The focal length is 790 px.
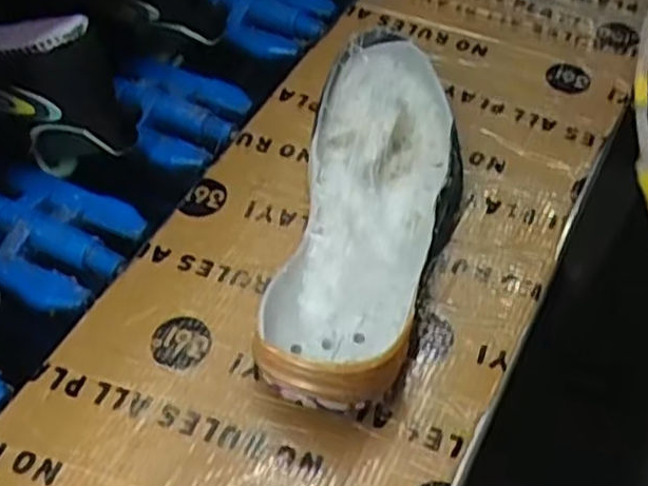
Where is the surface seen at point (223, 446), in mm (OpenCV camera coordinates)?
(-53, 107, 422)

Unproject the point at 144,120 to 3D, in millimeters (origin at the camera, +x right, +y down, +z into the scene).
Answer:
(-141, -96, 627)

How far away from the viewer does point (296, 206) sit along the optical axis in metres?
0.515

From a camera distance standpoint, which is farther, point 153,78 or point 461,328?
point 153,78

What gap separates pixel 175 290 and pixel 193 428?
0.297 feet

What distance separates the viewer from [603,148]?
1.828 feet

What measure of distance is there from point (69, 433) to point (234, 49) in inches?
14.77

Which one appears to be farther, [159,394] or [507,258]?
[507,258]

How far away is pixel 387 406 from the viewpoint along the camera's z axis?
431mm

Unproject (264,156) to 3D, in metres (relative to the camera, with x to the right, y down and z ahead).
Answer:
(-0.041, -0.060, 0.547)

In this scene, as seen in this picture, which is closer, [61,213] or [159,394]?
[159,394]

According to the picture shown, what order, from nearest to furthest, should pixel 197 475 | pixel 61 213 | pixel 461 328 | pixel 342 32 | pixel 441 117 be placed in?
pixel 197 475 → pixel 461 328 → pixel 441 117 → pixel 61 213 → pixel 342 32

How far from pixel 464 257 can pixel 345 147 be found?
10.4 centimetres

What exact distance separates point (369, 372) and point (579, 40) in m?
0.367

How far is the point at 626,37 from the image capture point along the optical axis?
2.038ft

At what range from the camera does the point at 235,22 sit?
2.217 feet

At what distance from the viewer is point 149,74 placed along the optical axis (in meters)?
0.658

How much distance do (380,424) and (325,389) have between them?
0.062 metres

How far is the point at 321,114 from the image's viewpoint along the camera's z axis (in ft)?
1.674

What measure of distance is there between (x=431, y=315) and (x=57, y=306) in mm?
243

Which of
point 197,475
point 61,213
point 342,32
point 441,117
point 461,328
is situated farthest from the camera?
point 342,32

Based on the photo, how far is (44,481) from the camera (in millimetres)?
410

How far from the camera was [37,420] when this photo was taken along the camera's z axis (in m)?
0.429
